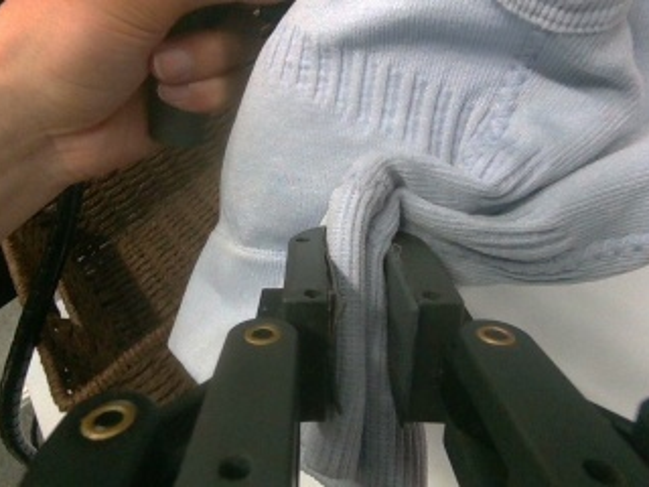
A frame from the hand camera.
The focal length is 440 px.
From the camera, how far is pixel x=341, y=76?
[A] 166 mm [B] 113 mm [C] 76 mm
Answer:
B
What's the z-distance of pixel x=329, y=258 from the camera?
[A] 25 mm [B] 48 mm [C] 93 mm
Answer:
C
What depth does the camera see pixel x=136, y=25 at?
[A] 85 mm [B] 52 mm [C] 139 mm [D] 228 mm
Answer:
C
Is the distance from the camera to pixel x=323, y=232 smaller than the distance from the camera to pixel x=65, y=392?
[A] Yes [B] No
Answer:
A
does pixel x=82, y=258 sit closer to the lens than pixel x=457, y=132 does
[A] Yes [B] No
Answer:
B
